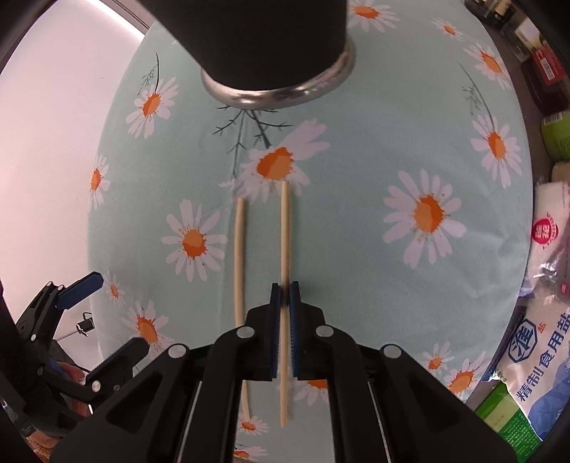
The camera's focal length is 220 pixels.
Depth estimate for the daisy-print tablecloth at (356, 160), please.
Around 11.9 centimetres
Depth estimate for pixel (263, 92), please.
Around 11.7 centimetres
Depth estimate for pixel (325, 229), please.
Around 12.6 centimetres
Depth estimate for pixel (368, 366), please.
Around 6.6 centimetres
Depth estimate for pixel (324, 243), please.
Around 12.7 centimetres
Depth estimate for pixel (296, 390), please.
Around 13.8 centimetres
